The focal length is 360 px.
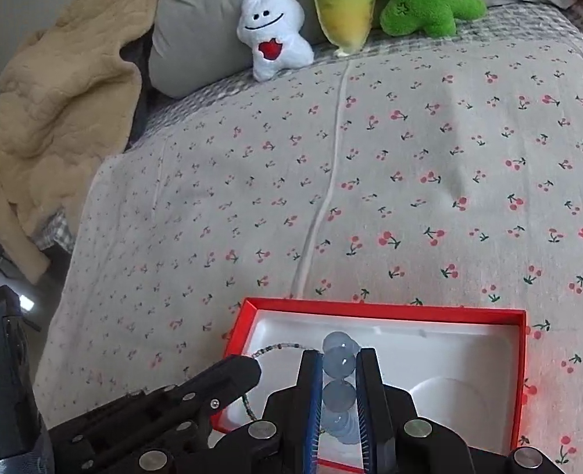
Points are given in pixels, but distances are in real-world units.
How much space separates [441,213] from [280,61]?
16.61 inches

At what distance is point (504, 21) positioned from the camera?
417 mm

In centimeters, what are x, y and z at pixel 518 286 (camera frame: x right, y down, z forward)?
(14.9, 3.1, 20.0)

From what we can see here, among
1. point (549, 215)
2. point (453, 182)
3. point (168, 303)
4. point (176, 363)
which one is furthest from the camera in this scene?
point (168, 303)

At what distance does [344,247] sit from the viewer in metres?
0.29

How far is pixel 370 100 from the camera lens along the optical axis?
365 mm

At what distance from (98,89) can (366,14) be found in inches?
25.24

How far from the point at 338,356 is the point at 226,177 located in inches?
13.59

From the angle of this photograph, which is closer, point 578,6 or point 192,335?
point 192,335

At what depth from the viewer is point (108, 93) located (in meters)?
0.75

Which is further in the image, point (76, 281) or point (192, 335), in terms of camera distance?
point (76, 281)

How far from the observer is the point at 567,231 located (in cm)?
20.5

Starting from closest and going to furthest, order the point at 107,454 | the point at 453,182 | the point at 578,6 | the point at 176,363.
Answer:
the point at 107,454
the point at 453,182
the point at 176,363
the point at 578,6

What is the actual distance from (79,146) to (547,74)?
975 mm

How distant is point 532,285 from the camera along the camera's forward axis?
19.6 cm

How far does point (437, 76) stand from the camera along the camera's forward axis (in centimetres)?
32.8

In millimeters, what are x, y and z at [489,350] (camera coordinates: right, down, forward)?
(102, 58, 159)

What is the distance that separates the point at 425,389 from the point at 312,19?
0.58 metres

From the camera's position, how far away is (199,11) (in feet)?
2.02

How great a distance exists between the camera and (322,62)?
540 millimetres

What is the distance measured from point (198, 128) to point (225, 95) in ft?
0.58

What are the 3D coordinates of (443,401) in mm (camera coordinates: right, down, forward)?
(79, 86, 162)

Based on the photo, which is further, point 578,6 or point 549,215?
point 578,6
